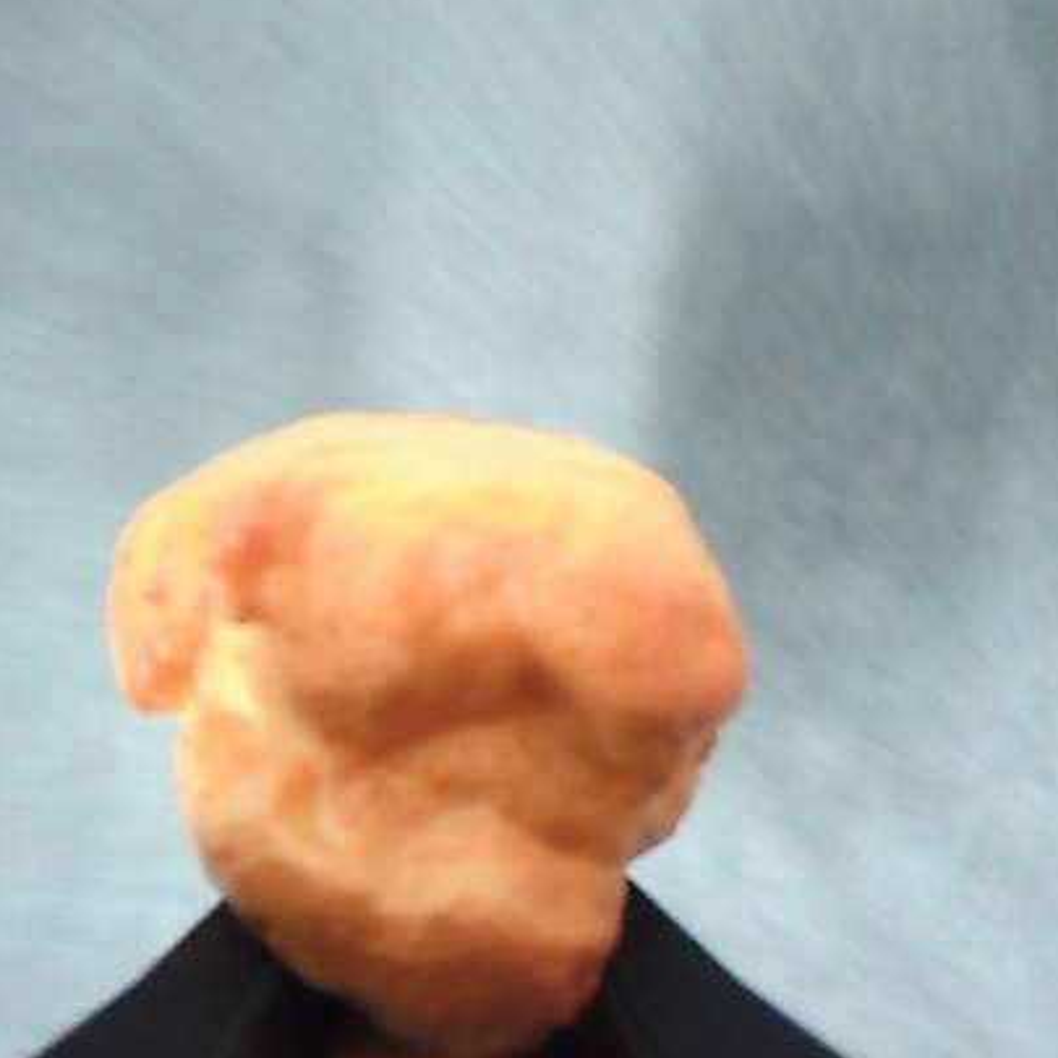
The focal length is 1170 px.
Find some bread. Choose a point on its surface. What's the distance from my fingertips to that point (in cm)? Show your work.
Where the fingertips would meet: at (437, 843), depth ≈ 12.3 cm
Bread: at (445, 643), depth ≈ 7.6 cm
Forward = object depth - fingertip depth = 7.6 - 12.3 = -4.7 cm
Right of the fingertips ≈ 0.0 cm
Down from the fingertips ≈ -2.4 cm
Distance = √(forward² + right² + down²) = √((-4.7)² + 0.0² + (-2.4)²) = 5.3 cm
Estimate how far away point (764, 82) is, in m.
0.211
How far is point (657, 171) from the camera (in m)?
0.217
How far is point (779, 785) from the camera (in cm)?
22.2
